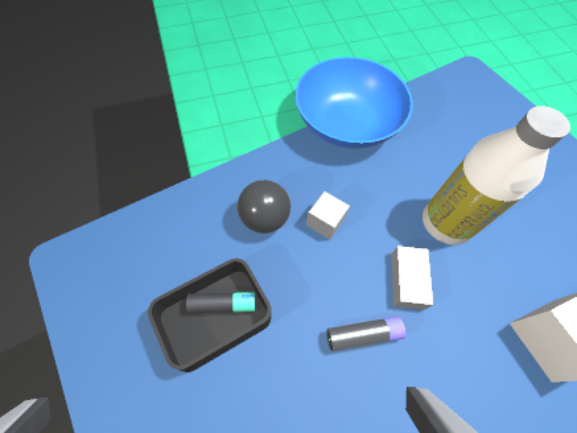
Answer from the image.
Can you measure the ball at (263, 206) to the bottle at (494, 176)? Report lengths in cm. Digits only.

20.0

Tell me whether the block at (411, 277) is closer to the camera than the bottle at (494, 176). Reply YES or NO.

NO

I want to know how far the tray at (207, 326) is from the camera. Report lengths in cm. Digits only.

33.6

How far away from the viewer does the battery at (219, 302) sit? Report lengths in cm. Digits only.

32.9

Check which of the spot at (145, 74) and the ball at (263, 206) is farther from the camera.

spot at (145, 74)

